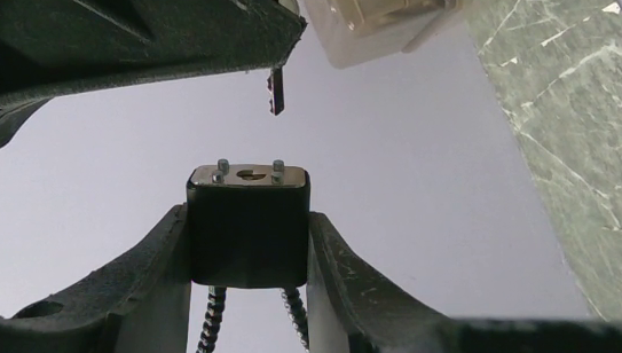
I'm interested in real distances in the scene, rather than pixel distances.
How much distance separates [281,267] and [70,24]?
0.273ft

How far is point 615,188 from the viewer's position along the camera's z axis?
1.787ft

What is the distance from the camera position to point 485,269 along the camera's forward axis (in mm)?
727

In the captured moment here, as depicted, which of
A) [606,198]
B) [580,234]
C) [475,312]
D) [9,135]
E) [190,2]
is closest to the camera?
[190,2]

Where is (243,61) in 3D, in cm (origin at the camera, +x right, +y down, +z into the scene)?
(-1.7, -2.8, 12.0)

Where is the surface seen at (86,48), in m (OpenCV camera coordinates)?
(-0.057, -0.032, 0.121)

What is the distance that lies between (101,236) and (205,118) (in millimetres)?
231

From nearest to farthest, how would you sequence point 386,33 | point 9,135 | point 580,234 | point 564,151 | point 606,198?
point 9,135
point 386,33
point 606,198
point 564,151
point 580,234

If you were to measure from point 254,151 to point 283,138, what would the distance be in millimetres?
46

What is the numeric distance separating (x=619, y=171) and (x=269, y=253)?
0.511 m

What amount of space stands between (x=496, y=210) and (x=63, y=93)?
0.692m

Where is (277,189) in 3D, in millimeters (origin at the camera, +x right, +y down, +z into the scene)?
(-9, 3, 131)

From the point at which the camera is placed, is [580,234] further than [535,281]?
No

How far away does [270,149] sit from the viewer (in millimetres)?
716

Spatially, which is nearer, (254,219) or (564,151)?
(254,219)

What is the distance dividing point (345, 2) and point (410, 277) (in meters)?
0.417

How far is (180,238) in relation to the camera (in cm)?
11.5

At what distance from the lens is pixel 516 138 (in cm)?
71.9

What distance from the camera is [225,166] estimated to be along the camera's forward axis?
0.455 ft

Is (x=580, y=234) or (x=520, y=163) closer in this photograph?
(x=580, y=234)

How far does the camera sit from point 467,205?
0.726 metres

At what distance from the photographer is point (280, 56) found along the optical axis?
120mm

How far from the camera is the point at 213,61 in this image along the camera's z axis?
12.0cm
